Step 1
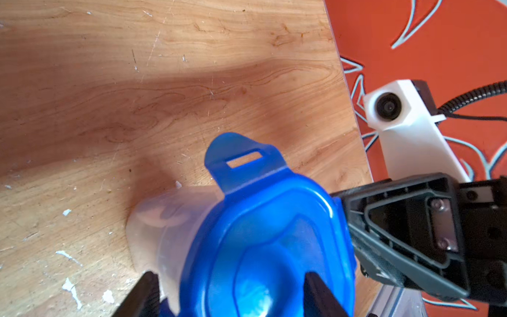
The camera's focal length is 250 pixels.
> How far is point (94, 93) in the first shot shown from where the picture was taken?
18.1 centimeters
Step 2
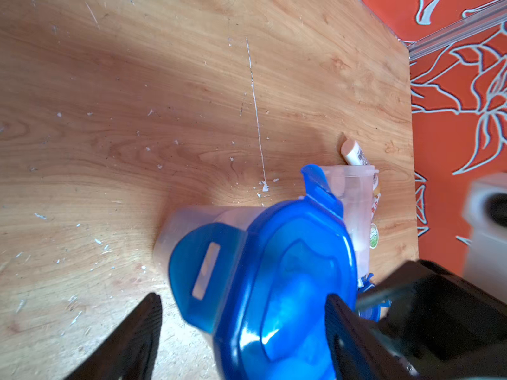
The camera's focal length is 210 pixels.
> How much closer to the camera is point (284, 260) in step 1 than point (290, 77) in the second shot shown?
20.8 centimeters
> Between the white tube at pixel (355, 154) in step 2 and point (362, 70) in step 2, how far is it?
19.8 centimeters
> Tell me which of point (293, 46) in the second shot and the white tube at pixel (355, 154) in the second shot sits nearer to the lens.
point (293, 46) in the second shot
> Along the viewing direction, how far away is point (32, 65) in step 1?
15.6 centimeters
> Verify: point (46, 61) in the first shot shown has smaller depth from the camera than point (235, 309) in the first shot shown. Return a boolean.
false
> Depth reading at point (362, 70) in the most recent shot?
44.0 centimeters
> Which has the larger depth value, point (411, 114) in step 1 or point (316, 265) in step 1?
point (411, 114) in step 1
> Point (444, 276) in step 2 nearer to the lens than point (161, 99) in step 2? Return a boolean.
true
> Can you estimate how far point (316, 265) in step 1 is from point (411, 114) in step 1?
14.7 centimeters
